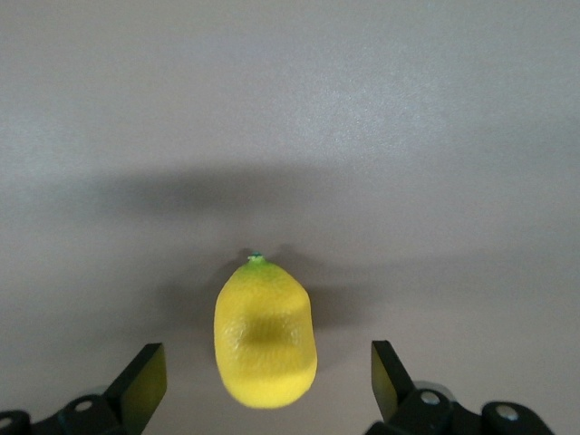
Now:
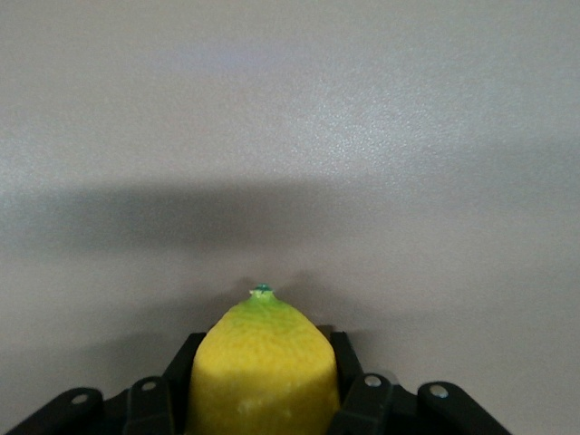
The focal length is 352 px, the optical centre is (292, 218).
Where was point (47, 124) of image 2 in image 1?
[122, 147]
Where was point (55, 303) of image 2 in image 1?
[130, 265]
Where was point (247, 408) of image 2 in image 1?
[259, 320]
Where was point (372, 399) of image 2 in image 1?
on the gripper
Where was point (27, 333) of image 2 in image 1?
[113, 284]
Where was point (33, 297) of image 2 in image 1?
[116, 261]
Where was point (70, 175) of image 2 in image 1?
[138, 180]
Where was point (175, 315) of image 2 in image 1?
[209, 272]
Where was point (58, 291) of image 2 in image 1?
[132, 257]
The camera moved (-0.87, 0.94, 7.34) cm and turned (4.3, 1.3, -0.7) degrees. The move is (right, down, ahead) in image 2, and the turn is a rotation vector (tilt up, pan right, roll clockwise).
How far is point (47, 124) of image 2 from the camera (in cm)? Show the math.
Match in image 1: (122, 147)
Lens distortion: small
With the camera's turn undone = (122, 147) rotated by (-4.3, -1.3, 0.7) degrees = (115, 171)
Parallax in x = 115 - 47 = 68 px
Pixels from centre = 115 - 292 = -177 px
Depth = (focal length * move right - pixels from centre * move ahead) / parallax = (352 * (-0.87) - (-177) * 7.34) / 68 = (-306.24 - (-1299.18)) / 68 = 992.94 / 68 = 14.6 cm
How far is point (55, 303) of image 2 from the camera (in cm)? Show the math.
Match in image 1: (130, 265)
Lens distortion: small
With the camera's turn undone = (130, 265) rotated by (-4.3, -1.3, 0.7) degrees = (117, 291)
Parallax in x = 117 - 55 = 62 px
Pixels from centre = 117 - 292 = -175 px
Depth = (focal length * move right - pixels from centre * move ahead) / parallax = (352 * (-0.87) - (-175) * 7.34) / 62 = (-306.24 - (-1284.5)) / 62 = 978.26 / 62 = 15.8 cm
